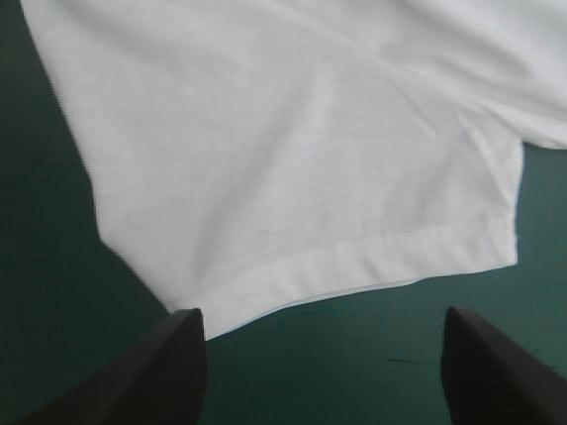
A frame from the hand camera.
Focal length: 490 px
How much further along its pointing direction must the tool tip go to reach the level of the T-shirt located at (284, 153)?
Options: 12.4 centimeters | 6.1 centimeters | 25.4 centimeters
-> 12.4 centimeters
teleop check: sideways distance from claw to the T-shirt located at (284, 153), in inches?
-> 0.7 inches to the left.
